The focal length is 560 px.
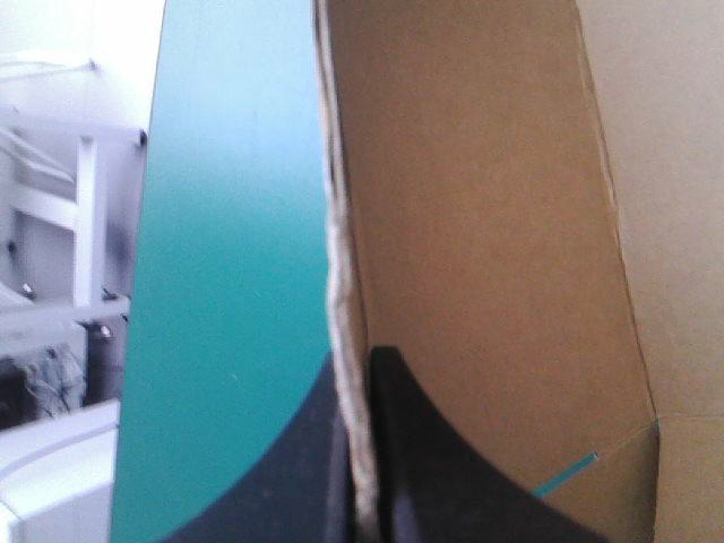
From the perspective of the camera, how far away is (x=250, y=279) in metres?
0.458

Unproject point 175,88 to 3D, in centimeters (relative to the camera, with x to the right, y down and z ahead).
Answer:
(-16.4, -14.0, 50.7)

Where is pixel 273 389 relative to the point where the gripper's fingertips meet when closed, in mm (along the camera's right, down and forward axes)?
(-69, 86, 330)

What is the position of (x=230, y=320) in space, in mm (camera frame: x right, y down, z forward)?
(-108, 66, 477)

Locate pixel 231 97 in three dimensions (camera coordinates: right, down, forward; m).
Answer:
(-0.104, -0.121, 0.463)

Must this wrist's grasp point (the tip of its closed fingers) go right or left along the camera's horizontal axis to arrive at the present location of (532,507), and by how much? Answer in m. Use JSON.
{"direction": "right", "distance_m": 0.018}

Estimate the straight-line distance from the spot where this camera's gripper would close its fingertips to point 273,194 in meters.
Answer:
0.334

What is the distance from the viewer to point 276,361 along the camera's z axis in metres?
0.446

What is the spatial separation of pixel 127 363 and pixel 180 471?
0.405ft

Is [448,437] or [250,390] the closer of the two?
[448,437]

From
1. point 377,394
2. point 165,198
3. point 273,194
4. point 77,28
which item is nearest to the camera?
point 377,394

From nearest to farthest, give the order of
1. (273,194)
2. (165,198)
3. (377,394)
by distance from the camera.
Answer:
1. (377,394)
2. (273,194)
3. (165,198)

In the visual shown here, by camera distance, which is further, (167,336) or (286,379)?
(167,336)

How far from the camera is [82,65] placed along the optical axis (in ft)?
6.374

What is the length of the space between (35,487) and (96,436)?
247mm

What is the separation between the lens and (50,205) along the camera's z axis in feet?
6.394

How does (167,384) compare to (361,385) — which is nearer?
(361,385)

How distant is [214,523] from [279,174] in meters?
0.383

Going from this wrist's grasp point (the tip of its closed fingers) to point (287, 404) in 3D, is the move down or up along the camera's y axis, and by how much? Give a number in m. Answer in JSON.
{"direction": "down", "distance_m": 0.095}

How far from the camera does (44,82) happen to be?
209.8 centimetres

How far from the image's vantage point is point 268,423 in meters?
0.455

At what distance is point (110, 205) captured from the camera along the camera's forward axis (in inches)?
73.67

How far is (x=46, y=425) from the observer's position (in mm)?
1580

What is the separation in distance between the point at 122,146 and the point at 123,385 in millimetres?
1413

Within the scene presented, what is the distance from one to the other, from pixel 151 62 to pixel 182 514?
1.508m

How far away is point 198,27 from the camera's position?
48.5cm

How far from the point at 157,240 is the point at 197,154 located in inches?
3.91
